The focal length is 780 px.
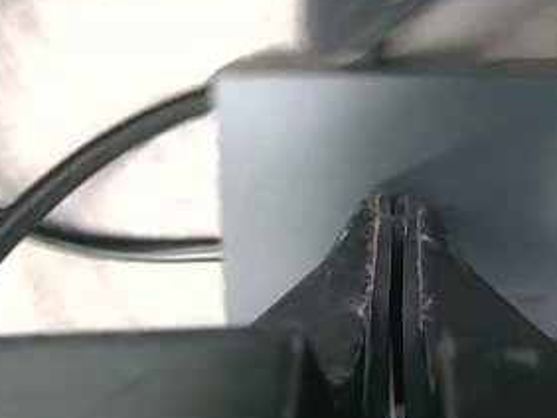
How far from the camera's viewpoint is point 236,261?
15.6 centimetres

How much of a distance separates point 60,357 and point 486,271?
118 millimetres

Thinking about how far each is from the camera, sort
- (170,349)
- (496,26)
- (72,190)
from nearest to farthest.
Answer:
(170,349)
(496,26)
(72,190)

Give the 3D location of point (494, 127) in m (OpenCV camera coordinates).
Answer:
(0.039, -0.015, 0.136)

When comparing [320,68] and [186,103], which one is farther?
[186,103]

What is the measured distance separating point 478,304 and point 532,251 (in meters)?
0.053

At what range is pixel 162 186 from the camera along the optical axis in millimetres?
185

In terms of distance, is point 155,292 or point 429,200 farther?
point 155,292

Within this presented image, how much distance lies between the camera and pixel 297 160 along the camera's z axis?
0.147 meters

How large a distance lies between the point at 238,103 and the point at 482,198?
0.049 m

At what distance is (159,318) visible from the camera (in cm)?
19.4

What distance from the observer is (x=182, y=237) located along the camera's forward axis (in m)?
0.187

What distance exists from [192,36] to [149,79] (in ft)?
0.046

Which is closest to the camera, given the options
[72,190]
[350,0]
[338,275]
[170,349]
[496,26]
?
[170,349]

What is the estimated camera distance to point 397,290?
106 mm

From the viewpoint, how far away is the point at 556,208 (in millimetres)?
137

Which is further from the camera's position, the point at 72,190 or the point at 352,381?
the point at 72,190

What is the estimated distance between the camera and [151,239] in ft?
0.620

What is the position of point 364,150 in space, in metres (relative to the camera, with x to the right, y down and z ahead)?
(0.016, -0.011, 0.143)

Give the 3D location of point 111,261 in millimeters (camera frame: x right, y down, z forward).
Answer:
(-38, 12, 193)

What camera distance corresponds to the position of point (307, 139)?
145 millimetres

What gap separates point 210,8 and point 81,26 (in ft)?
0.096

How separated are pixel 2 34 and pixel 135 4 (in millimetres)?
31
